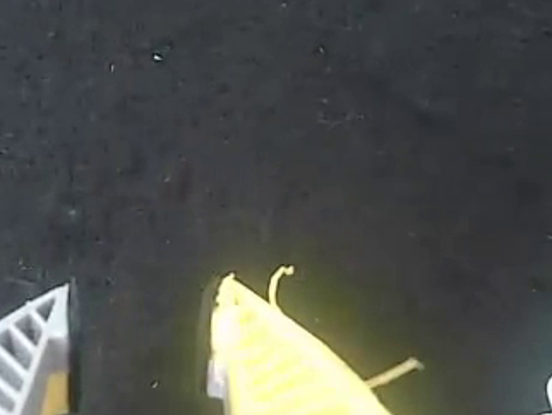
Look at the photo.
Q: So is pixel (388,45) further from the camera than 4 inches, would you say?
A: yes
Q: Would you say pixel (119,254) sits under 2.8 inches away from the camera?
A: no
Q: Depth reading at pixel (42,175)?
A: roughly 7 inches
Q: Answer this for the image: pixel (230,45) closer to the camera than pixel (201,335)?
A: no
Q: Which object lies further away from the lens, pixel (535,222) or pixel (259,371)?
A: pixel (535,222)
